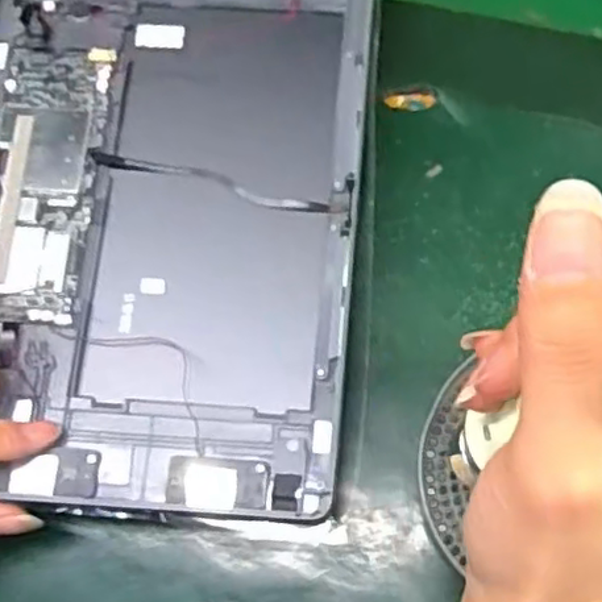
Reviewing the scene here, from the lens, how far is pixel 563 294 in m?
0.15

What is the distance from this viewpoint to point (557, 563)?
0.17m

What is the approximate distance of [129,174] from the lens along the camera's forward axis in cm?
34.2

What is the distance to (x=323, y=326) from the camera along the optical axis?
305 mm

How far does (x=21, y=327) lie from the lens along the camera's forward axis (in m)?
0.32

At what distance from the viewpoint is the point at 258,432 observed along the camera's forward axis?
29.3 cm

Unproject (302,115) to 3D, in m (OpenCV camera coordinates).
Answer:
(0.002, -0.076, 0.342)

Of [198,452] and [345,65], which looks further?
[345,65]

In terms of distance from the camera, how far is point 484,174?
0.35 metres

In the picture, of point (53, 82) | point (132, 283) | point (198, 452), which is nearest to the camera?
point (198, 452)

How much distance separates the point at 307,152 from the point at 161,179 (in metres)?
0.06

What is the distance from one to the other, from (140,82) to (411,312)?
6.00 inches

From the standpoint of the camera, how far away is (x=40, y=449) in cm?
29.4

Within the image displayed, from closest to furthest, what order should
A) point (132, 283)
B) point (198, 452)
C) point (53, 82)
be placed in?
1. point (198, 452)
2. point (132, 283)
3. point (53, 82)

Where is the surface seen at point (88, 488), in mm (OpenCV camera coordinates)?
(-79, 70, 290)

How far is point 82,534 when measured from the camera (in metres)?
0.31

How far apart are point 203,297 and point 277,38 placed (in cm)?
12.1

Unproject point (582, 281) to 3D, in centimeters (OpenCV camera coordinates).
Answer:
(5.5, -0.4, 14.8)

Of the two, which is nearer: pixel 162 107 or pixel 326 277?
pixel 326 277

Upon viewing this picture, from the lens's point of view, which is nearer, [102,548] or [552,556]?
[552,556]

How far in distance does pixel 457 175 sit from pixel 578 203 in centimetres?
20.8

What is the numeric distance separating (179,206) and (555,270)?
21.2cm

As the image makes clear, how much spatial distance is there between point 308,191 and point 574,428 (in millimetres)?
197
